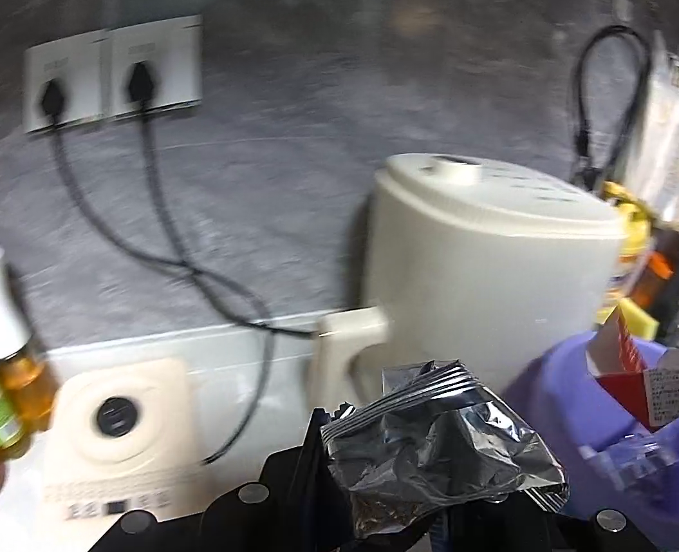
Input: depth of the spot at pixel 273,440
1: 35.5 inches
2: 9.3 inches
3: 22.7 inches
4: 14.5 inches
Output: 4: 14.5 inches
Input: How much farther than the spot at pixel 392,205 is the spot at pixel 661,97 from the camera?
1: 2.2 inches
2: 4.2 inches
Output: 2: 4.2 inches
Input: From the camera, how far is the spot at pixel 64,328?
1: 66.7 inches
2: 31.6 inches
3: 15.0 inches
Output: 3: 15.0 inches
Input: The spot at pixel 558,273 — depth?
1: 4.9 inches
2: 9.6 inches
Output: 2: 9.6 inches
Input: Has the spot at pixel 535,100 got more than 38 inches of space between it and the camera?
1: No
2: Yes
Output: 1: No
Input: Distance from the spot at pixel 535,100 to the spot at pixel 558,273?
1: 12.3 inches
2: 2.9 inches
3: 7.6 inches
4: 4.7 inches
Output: 1: 12.3 inches
